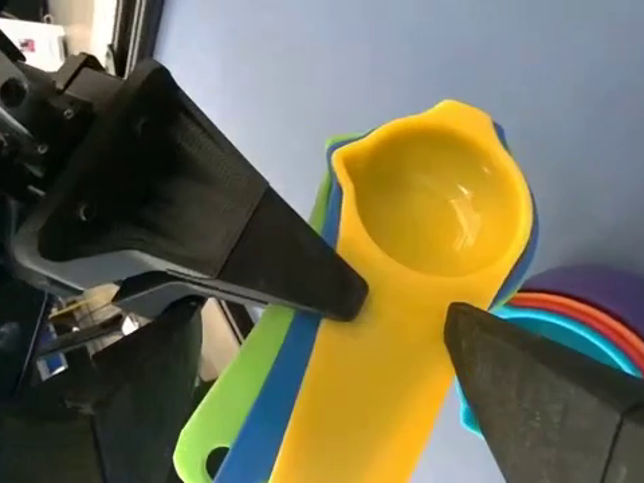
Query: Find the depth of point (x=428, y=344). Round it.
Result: 12 centimeters
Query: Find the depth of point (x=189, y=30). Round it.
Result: 43 centimeters
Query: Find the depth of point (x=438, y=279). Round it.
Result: 12 centimeters
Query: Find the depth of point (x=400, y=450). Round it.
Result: 11 centimeters
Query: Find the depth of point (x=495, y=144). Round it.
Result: 12 centimeters
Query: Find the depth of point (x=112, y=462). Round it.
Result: 6 centimeters
